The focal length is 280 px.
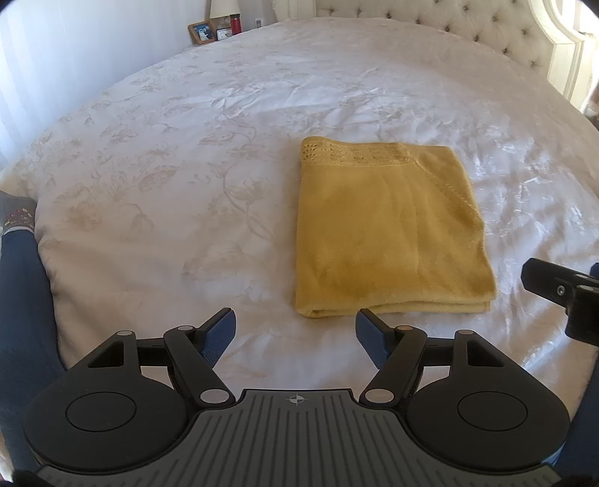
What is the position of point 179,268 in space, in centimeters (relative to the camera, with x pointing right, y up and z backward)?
(-11.7, -1.9, -25.7)

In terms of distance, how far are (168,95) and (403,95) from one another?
55.8 centimetres

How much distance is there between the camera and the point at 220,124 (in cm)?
43.8

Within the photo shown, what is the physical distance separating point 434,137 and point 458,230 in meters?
0.250

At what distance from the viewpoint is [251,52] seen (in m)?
0.753

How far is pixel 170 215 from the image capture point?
30.2cm

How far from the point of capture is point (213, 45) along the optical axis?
819 millimetres

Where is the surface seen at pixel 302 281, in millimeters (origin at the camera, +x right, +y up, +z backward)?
(4, -28, -241)

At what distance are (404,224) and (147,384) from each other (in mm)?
254

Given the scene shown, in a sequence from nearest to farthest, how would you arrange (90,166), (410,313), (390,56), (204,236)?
(410,313), (204,236), (90,166), (390,56)

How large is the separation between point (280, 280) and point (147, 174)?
265 millimetres

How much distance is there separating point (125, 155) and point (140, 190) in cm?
13.4

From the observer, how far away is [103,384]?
5.6 centimetres

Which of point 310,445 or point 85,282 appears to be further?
point 85,282

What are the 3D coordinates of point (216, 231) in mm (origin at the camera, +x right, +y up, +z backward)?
(-87, 19, -286)

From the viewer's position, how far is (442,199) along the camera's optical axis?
275 mm

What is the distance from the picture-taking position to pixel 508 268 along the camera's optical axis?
24.6cm

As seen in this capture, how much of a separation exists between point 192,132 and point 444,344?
0.475m

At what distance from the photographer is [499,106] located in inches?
20.89

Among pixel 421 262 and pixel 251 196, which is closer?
pixel 421 262

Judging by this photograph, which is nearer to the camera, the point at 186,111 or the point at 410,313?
the point at 410,313

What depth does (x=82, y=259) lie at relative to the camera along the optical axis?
25.8 centimetres

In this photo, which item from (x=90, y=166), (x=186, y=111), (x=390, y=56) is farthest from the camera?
(x=390, y=56)
